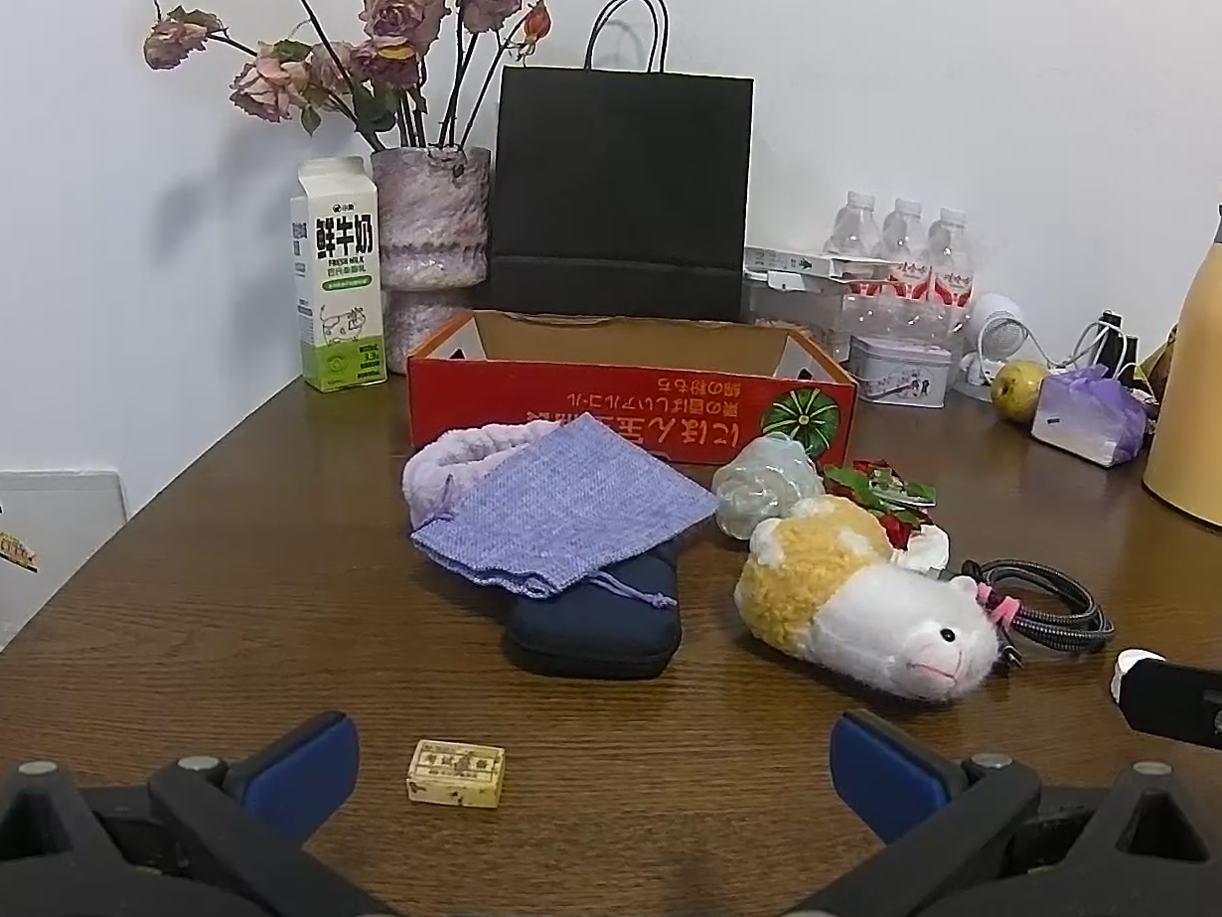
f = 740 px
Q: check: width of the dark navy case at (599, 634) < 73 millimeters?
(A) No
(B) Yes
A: (B)
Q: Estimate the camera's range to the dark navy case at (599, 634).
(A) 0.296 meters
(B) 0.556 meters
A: (A)
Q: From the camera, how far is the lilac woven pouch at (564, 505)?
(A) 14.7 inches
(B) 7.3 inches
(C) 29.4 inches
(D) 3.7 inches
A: (A)
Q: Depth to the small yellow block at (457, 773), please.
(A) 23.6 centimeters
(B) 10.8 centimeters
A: (A)
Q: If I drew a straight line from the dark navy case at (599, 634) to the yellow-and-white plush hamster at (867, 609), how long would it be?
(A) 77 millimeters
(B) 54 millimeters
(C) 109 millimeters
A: (C)
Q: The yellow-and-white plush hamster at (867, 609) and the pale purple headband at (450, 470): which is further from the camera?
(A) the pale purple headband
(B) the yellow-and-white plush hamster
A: (A)
